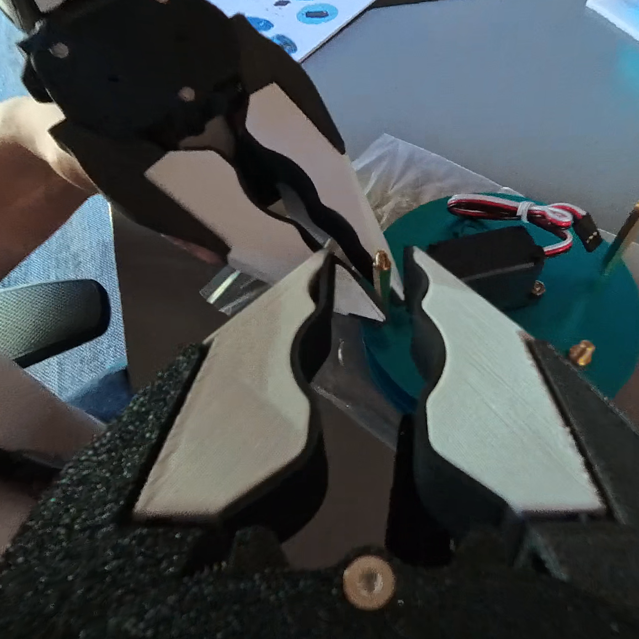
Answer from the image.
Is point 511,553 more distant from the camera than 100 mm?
No.

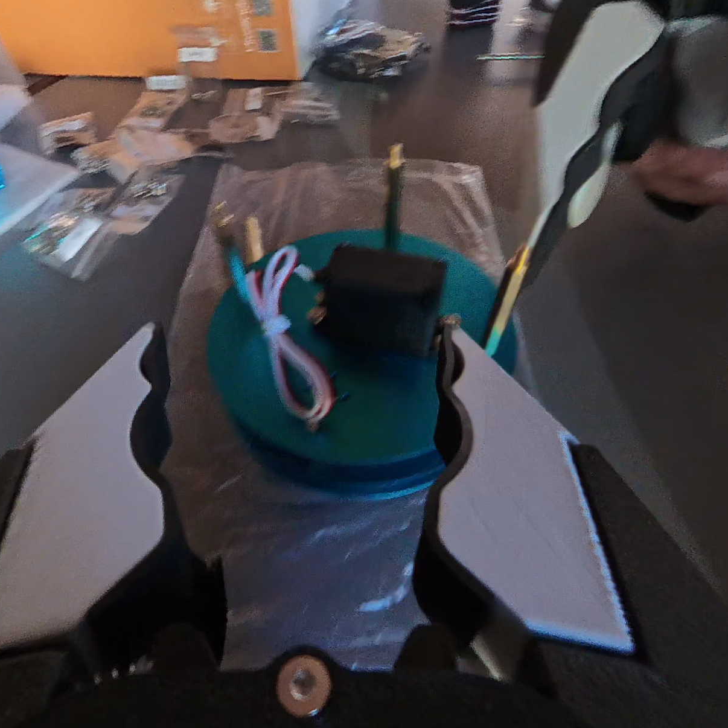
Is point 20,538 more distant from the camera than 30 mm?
Yes.

